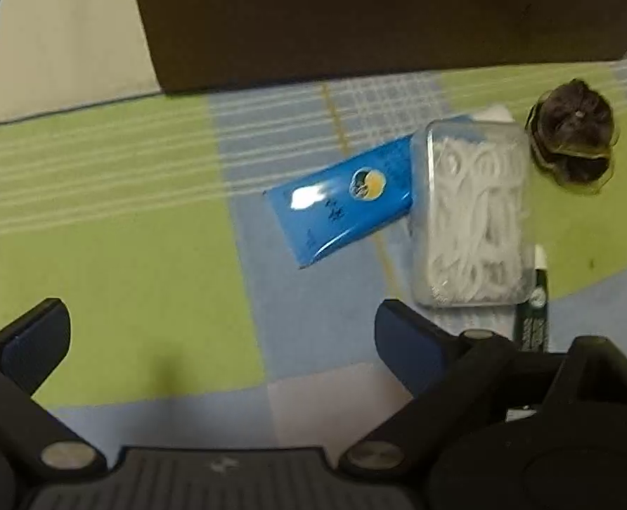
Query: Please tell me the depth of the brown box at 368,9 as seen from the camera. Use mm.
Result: Maybe 251mm.
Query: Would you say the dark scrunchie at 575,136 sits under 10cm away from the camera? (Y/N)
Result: N
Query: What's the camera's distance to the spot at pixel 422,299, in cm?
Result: Close to 24.3cm.
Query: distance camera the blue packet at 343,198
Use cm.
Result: 26.6cm or so.
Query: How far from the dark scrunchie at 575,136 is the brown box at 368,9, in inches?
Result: Approximately 5.3in.
